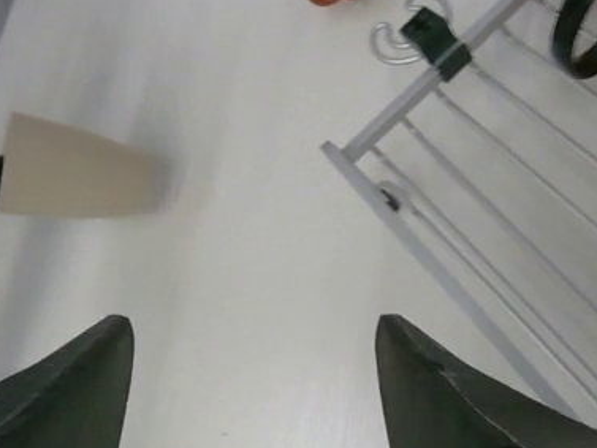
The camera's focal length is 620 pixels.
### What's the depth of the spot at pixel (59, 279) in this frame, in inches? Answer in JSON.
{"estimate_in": 23}

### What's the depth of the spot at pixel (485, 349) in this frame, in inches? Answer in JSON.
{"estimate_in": 13}

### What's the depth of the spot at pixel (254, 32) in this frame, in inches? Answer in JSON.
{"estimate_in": 21}

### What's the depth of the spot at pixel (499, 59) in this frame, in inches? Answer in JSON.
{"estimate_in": 15}

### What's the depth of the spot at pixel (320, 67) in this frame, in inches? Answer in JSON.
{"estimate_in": 19}

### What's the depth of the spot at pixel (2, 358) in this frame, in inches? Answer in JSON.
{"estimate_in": 24}

